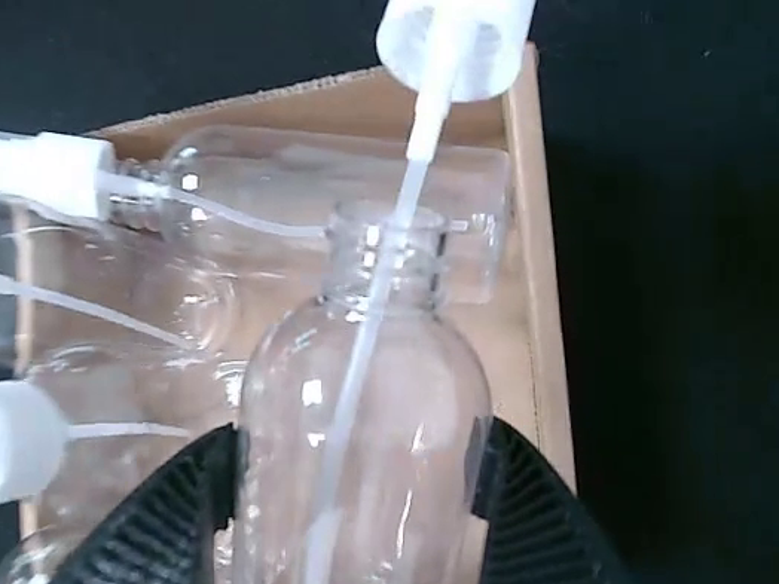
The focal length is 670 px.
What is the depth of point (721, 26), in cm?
18.6
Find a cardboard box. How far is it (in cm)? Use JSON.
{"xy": [513, 330], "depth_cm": 19.9}
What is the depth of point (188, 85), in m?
0.239
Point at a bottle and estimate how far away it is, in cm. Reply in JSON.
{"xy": [342, 571], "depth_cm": 12.4}
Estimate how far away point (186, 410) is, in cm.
23.7
